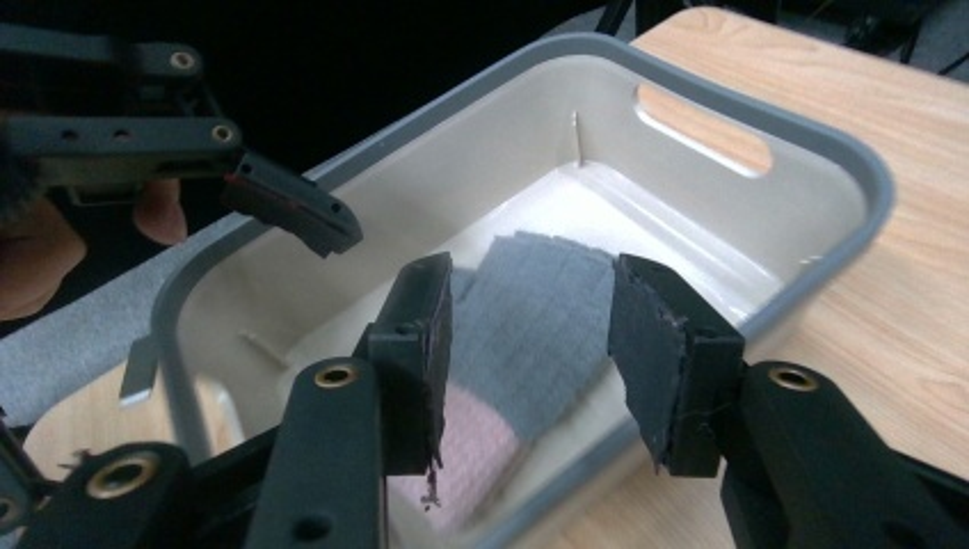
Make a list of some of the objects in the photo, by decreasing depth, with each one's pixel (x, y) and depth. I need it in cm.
1. gray cloth: [44, 362], 130.0 cm
2. gray cloth: [531, 325], 25.0 cm

